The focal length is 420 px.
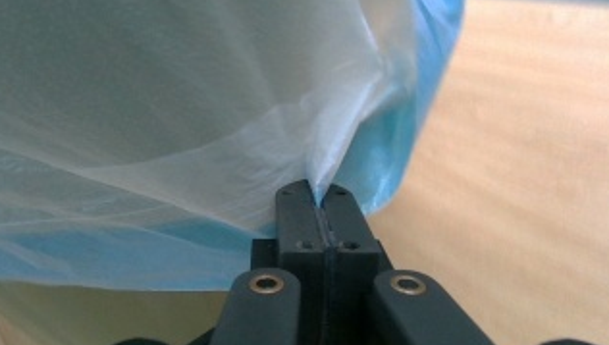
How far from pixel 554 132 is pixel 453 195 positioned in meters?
0.085

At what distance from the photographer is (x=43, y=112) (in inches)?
4.54

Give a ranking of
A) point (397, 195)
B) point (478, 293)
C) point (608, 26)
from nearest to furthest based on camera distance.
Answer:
point (478, 293)
point (397, 195)
point (608, 26)

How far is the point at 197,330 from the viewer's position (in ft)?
0.608

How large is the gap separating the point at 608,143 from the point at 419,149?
102 mm

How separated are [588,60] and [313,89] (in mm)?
291

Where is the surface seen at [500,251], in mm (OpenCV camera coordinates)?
(91, 37, 201)

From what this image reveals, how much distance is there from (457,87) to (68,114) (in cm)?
27.5

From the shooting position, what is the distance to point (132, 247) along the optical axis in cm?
16.0

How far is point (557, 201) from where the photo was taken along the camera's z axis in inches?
8.68

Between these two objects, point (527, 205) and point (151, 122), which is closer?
point (151, 122)

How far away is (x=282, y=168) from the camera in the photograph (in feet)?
0.430

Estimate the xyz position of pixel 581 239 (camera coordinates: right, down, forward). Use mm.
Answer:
(127, 31, 201)

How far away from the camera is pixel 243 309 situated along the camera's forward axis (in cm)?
6.2

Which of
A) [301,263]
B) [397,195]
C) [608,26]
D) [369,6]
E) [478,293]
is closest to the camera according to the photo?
[301,263]

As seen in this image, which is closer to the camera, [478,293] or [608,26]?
[478,293]

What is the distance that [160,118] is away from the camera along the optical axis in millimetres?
122

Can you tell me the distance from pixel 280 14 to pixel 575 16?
38.2 cm

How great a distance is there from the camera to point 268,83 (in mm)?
121

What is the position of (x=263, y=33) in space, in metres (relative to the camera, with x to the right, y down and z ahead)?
(-0.011, -0.036, 0.109)

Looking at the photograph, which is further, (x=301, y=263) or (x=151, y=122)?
(x=151, y=122)

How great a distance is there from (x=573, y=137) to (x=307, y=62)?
0.688 ft

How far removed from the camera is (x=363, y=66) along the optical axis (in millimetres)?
128
